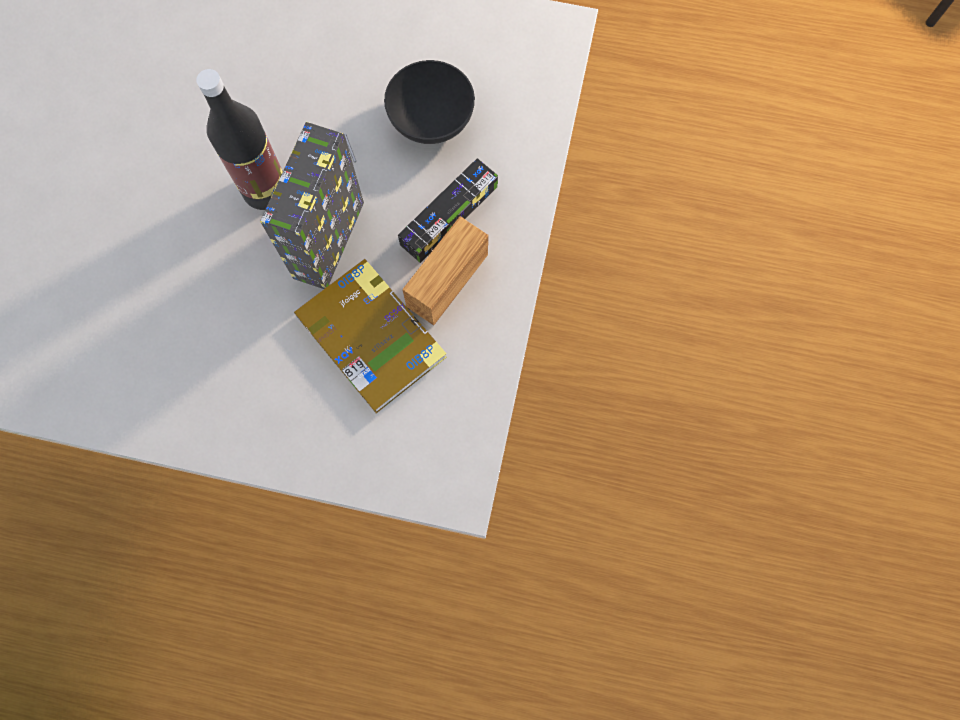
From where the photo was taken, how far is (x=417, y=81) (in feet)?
4.598

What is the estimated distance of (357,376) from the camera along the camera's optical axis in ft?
4.154

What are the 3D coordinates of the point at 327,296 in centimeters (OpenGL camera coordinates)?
(-23.5, 9.8, -130.1)

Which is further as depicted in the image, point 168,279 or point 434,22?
point 434,22

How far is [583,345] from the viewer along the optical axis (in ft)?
7.199

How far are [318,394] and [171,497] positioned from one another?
3.280ft

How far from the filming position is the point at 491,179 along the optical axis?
133.3 cm

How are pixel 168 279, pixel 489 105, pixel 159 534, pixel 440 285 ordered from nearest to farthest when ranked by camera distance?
1. pixel 440 285
2. pixel 168 279
3. pixel 489 105
4. pixel 159 534

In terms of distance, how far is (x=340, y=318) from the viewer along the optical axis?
129.1 cm

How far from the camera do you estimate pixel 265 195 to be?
1.320 m

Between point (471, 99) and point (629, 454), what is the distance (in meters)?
1.070

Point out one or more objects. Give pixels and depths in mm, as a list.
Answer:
- bottle (240, 142): 1177 mm
- box (448, 209): 1318 mm

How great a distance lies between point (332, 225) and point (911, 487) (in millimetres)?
1628

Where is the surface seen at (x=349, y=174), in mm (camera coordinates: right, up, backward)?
(-193, 274, -1245)

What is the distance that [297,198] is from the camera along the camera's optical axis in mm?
1136

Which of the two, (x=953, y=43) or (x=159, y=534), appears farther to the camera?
(x=953, y=43)

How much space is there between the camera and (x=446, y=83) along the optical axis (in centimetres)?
140.2

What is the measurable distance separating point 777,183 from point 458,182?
1.324 meters
